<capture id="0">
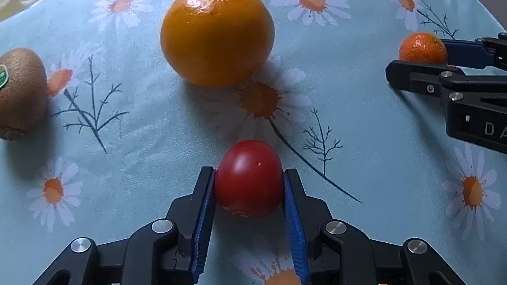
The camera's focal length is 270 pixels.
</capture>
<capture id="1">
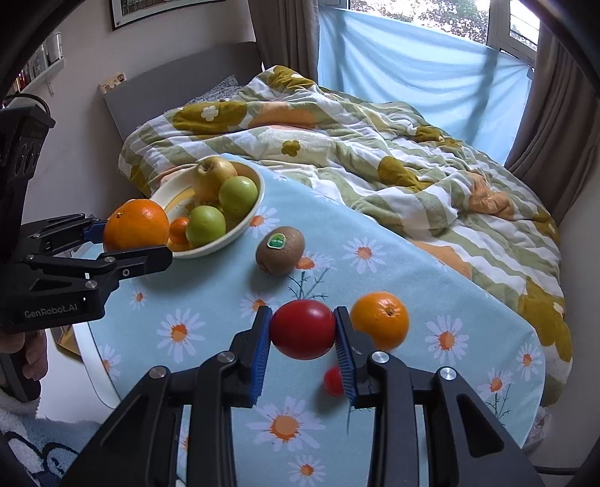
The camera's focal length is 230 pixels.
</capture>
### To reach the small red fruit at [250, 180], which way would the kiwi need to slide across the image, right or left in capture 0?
right

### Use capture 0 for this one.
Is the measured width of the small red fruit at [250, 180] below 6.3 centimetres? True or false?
True.

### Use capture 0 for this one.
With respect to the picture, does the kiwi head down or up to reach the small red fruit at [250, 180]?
down

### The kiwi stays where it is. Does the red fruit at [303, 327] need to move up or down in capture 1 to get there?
up

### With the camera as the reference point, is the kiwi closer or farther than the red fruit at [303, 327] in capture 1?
farther

